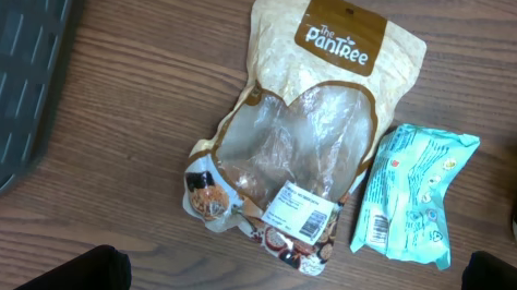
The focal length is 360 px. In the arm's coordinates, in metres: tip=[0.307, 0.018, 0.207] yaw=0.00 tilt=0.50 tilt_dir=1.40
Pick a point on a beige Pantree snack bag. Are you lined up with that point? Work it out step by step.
Beige Pantree snack bag: pixel (274, 173)
Spot straight below the gripper: (269, 193)
Offset right in the image ≈ 0.003 m
Offset up in the image ≈ 0.016 m
Image right, in the arm's axes = (cos(yaw), sin(yaw)) = (cos(0.00), sin(0.00)) = (1.000, 0.000)
Image up, in the arm's axes = (-sin(yaw), cos(yaw)) = (0.000, 1.000)
Move = offset right × image right + offset up × image up = 0.003 × (1.000, 0.000) + 0.016 × (0.000, 1.000) = (0.003, 0.016) m
Target = tip + move = (0.307, 0.018) + (0.003, 0.016) = (0.310, 0.034) m
Distance to move = √(0.003² + 0.016²) = 0.016 m
Lined up (within 0.02 m)? 0.016 < 0.02, so yes
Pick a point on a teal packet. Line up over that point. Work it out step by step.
Teal packet: pixel (424, 155)
Spot straight below the gripper: (269, 193)
Offset right in the image ≈ 0.124 m
Offset up in the image ≈ 0.031 m
Image right, in the arm's axes = (cos(yaw), sin(yaw)) = (cos(0.00), sin(0.00)) = (1.000, 0.000)
Image up, in the arm's axes = (-sin(yaw), cos(yaw)) = (0.000, 1.000)
Move = offset right × image right + offset up × image up = 0.124 × (1.000, 0.000) + 0.031 × (0.000, 1.000) = (0.124, 0.031) m
Target = tip + move = (0.307, 0.018) + (0.124, 0.031) = (0.431, 0.049) m
Distance to move = √(0.124² + 0.031²) = 0.128 m
Lined up already (within 0.02 m)? 0.128 ≥ 0.02, so no
